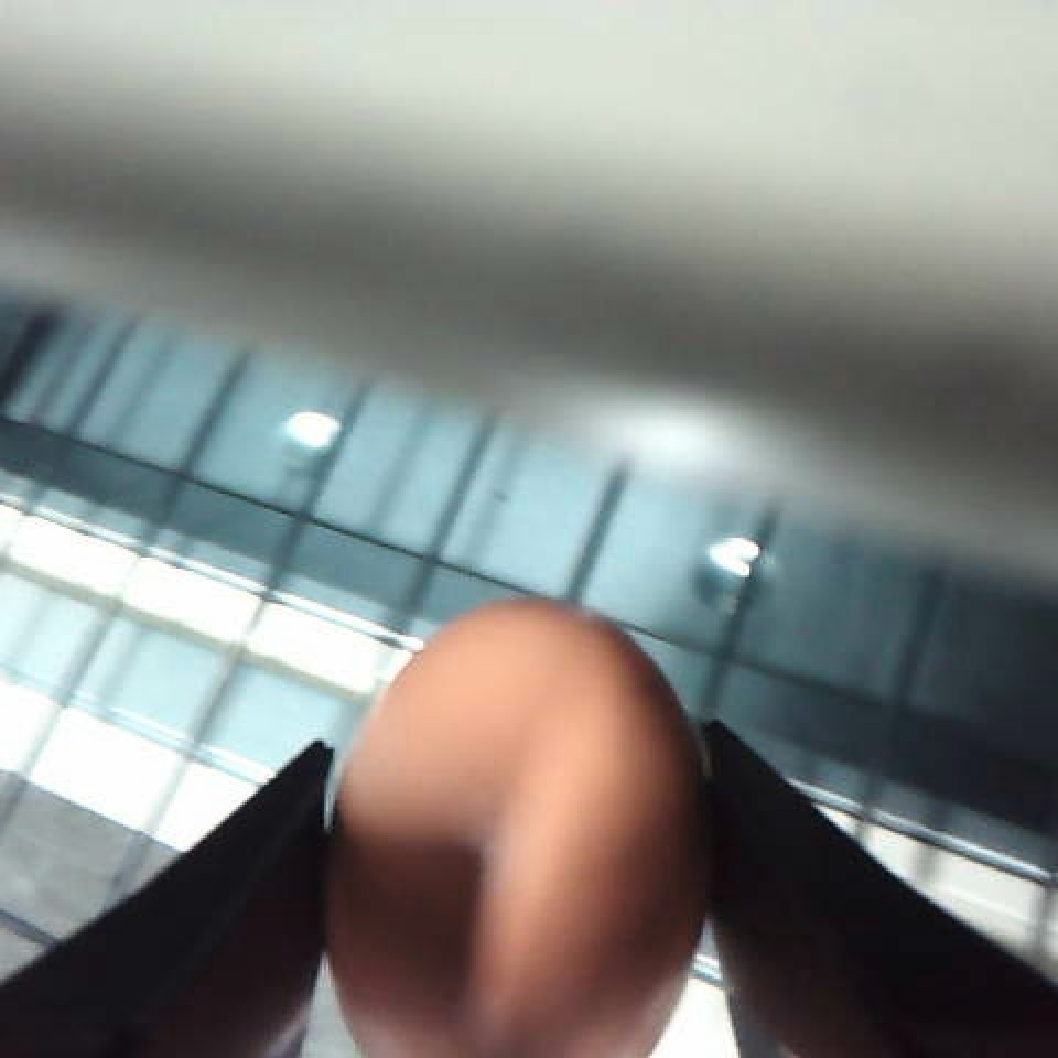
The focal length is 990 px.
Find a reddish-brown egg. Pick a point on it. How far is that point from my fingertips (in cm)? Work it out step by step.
Where the fingertips would meet: pixel (519, 764), depth ≈ 12.3 cm
Reddish-brown egg: pixel (516, 869), depth ≈ 9.3 cm
Forward = object depth − fingertip depth = 9.3 − 12.3 = -3.0 cm
Right of the fingertips ≈ 0.0 cm
Down from the fingertips ≈ 0.2 cm
Straight-line distance = √(forward² + right² + down²) = √((-3.0)² + 0.0² + 0.2²) = 3.0 cm
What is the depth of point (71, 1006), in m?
0.069
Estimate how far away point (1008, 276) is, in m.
0.156
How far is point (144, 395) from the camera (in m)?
0.228
